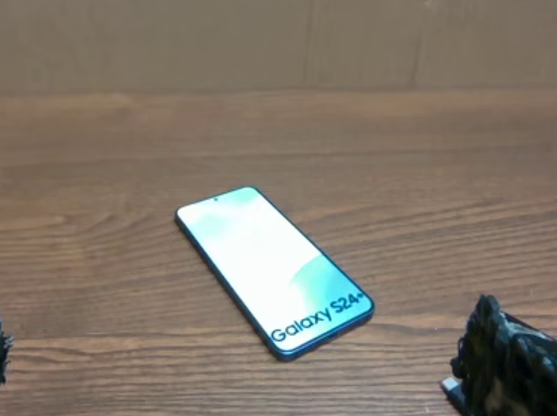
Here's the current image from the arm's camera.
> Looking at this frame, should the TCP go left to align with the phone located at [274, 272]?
No
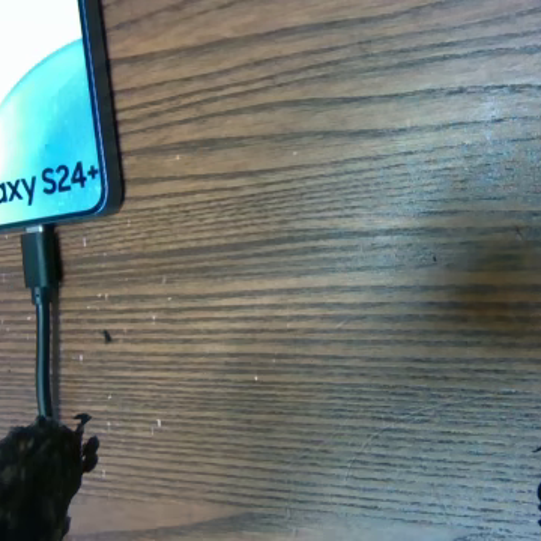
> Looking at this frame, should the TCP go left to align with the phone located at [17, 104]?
Yes
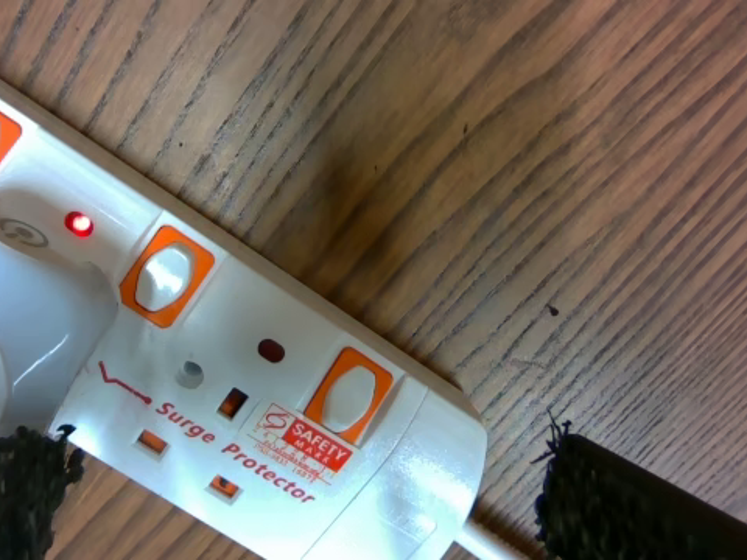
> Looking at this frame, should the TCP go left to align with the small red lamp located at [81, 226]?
Yes
